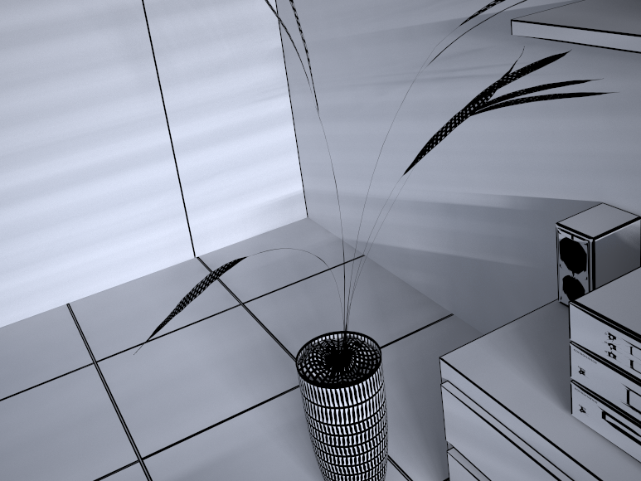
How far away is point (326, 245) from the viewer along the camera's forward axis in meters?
3.40

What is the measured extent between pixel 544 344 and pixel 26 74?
215cm

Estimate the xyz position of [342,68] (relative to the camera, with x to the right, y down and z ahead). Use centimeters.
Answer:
(9, -69, 288)

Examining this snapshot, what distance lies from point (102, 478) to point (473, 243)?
1369mm

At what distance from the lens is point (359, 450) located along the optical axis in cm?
190

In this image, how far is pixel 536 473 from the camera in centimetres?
159

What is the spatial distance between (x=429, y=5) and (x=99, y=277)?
1887 millimetres

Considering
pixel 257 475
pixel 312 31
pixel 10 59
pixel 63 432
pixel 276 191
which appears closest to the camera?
pixel 257 475

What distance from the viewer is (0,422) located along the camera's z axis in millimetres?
2562

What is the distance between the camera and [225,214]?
136 inches

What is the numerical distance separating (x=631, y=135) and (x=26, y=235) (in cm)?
235

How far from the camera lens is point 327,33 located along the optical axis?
9.47 feet

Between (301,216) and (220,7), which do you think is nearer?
(220,7)

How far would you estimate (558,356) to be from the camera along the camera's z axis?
70.0 inches

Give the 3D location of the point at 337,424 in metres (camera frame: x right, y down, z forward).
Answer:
(0.04, 0.44, 1.86)

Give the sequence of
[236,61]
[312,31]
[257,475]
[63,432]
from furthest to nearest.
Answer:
1. [236,61]
2. [312,31]
3. [63,432]
4. [257,475]

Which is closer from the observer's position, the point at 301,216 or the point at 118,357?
the point at 118,357

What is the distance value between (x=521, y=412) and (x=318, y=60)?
184 cm

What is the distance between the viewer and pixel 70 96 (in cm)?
291

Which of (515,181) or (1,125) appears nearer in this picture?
(515,181)

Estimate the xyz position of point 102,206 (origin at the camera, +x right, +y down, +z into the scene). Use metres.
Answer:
(-0.94, -0.14, 3.14)

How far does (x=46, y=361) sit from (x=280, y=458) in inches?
43.6

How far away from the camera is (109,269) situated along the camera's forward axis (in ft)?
10.7
